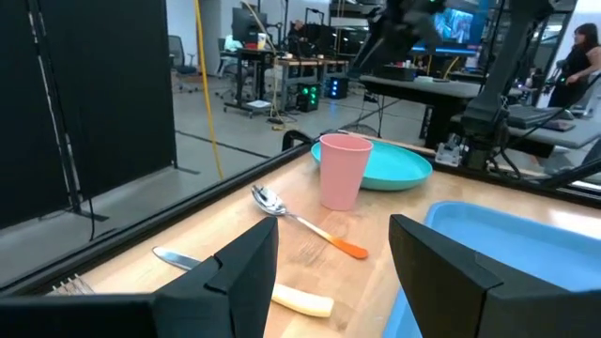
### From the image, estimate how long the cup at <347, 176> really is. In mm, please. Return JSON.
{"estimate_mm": 124}

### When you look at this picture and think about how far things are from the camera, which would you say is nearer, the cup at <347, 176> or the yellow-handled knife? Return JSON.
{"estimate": "yellow-handled knife"}

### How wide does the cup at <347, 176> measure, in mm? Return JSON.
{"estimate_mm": 66}

